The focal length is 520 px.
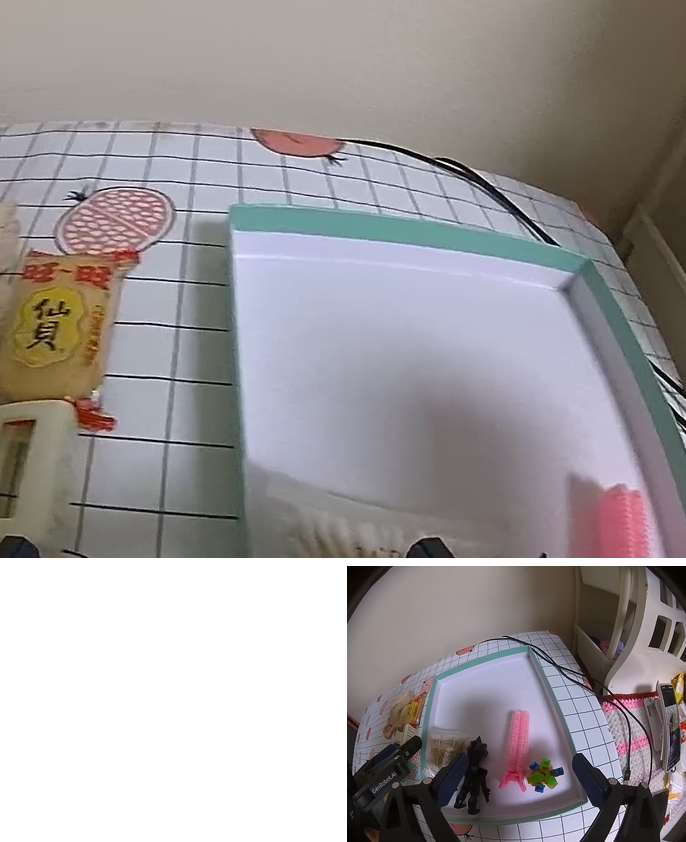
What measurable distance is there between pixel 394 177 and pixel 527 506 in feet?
0.779

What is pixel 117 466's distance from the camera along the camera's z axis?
0.165 meters

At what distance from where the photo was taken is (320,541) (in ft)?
0.467

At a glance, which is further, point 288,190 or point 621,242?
point 621,242

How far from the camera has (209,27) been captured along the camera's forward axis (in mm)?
348

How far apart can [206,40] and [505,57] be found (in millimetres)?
235

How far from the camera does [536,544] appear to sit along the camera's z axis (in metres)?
0.188

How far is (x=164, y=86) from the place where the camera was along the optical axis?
0.372 meters

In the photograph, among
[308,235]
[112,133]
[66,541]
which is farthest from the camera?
[112,133]

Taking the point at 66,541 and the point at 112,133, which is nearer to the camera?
the point at 66,541

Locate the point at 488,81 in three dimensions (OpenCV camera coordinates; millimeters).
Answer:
(128, -170, 404)

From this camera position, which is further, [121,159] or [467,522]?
[121,159]

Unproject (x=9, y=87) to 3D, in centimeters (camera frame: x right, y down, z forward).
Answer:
(-25.0, -17.3, 33.6)

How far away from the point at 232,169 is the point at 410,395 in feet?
0.604

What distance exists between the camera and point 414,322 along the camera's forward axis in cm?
25.7

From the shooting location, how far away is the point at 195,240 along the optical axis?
0.867 feet

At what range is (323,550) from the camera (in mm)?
140

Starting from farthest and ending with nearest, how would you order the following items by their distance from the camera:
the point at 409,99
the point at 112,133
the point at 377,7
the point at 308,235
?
the point at 409,99
the point at 377,7
the point at 112,133
the point at 308,235

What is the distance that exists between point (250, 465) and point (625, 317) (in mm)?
235

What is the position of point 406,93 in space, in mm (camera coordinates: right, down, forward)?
(59, -154, 407)

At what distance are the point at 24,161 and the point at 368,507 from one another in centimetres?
29.5

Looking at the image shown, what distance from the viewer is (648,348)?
0.321m

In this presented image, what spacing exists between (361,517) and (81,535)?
9.7cm
